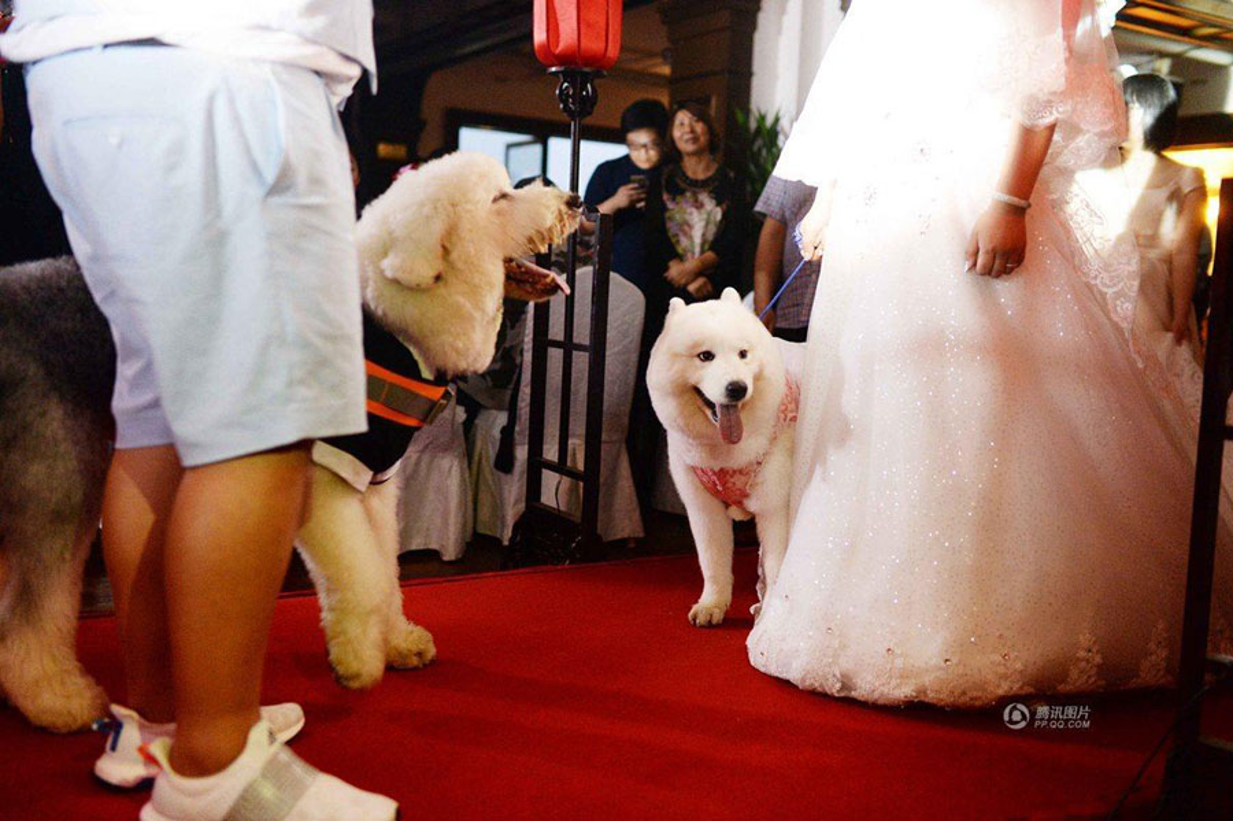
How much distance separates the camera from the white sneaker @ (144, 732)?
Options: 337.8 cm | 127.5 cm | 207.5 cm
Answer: 207.5 cm
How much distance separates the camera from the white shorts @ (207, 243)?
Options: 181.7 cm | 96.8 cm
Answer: 181.7 cm
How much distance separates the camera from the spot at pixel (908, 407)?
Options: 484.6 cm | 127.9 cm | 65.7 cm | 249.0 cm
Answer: 249.0 cm
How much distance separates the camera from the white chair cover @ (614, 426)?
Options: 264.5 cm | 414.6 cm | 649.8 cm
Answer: 414.6 cm
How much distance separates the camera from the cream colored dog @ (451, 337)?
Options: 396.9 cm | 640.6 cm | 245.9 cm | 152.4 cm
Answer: 245.9 cm
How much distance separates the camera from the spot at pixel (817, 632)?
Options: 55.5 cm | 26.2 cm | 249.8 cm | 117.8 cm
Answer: 249.8 cm
